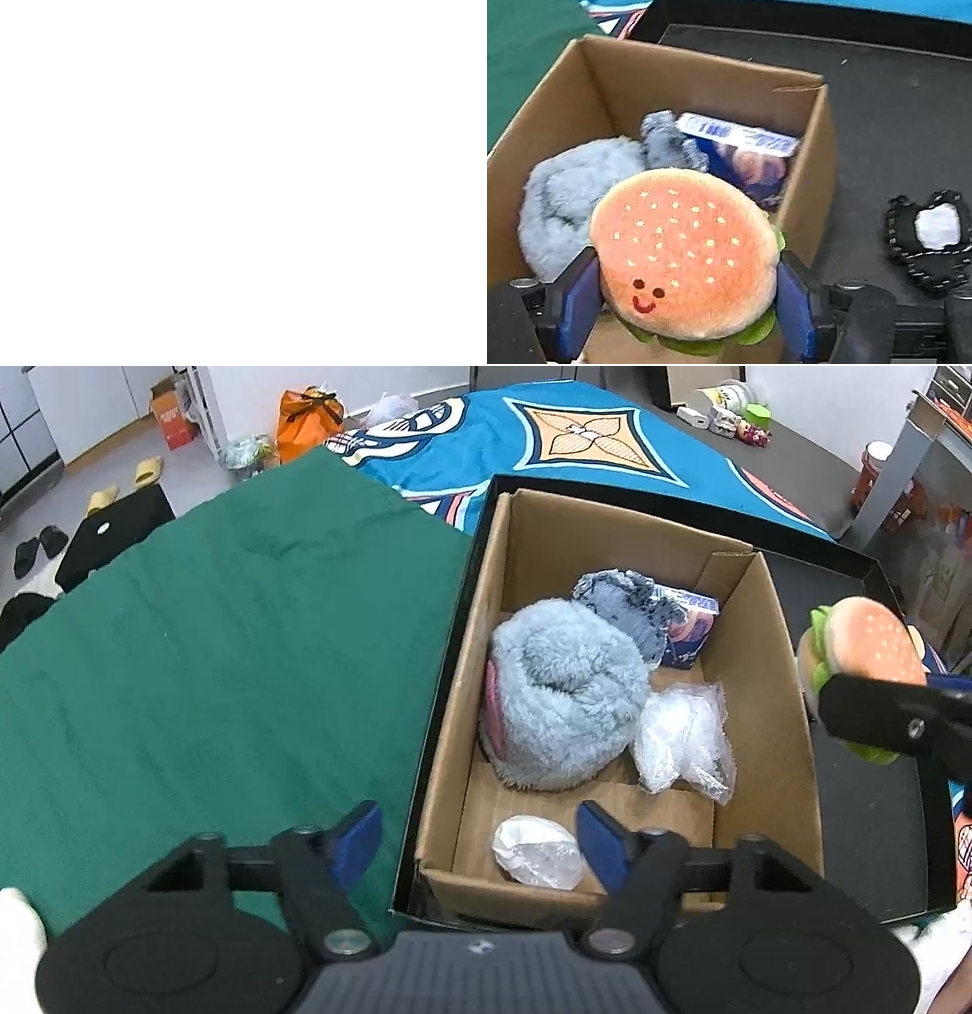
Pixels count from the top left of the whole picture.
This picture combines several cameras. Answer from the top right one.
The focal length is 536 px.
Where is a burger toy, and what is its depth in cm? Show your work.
Location: (684, 268)
Edges: (599, 260), (779, 260)
Size in the image = 779 - 599 = 180 px
Real size ≈ 4.2 cm
Distance from the camera = focal length × real size / size in the image = 536 × 4.2 / 180 = 12.5 cm
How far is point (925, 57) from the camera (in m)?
0.359
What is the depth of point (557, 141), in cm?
29.3
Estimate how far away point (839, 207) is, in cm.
30.4
